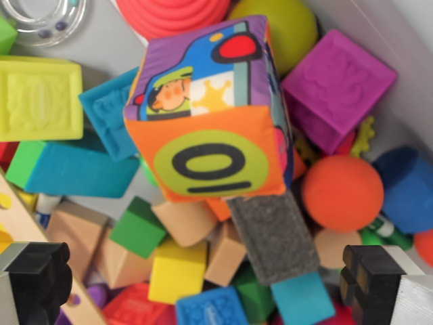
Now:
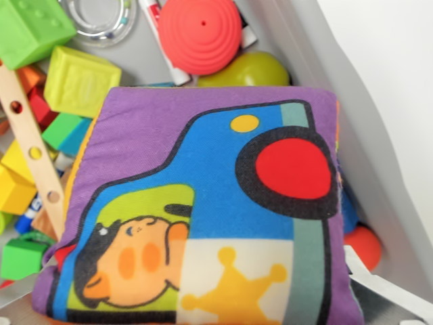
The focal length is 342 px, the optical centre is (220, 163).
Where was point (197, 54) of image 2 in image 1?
[174, 13]
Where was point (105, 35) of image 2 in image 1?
[54, 27]
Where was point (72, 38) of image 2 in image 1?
[14, 41]
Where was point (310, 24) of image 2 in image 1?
out of view
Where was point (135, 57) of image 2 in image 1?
[102, 47]
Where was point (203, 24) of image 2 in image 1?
out of view
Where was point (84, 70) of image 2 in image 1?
[28, 76]
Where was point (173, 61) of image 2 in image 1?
[145, 35]
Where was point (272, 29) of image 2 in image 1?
out of view
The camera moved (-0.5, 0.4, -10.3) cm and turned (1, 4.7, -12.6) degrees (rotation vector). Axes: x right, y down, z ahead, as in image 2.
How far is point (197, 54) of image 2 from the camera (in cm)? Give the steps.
Same point in image 1: (174, 13)
Lens distortion: small
Corrected for the turn = (174, 13) rotated by (-1, -4.7, 12.6) degrees = (179, 9)
Disparity in y = 9 − 54 = -45 px
Pixels from centre = 9 − 163 = -154 px
Depth = (focal length × move down − pixels from centre × move ahead) ÷ disparity = (342 × 0.4 − (-154) × (-10.3)) ÷ (-45) = (136.8 − 1586.2) ÷ (-45) = -1449.4 ÷ (-45) = 32.2 cm
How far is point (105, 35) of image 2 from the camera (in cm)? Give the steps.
Same point in image 1: (54, 27)
Lens distortion: small
Corrected for the turn = (54, 27) rotated by (-1, -4.7, 12.6) degrees = (54, -9)
Disparity in x = 54 − 105 = -51 px
Pixels from centre = 54 − 220 = -166 px
Depth = (focal length × move right − pixels from centre × move ahead) ÷ disparity = (342 × (-0.5) − (-166) × (-10.3)) ÷ (-51) = (-171 − 1709.8) ÷ (-51) = -1880.8 ÷ (-51) = 36.9 cm
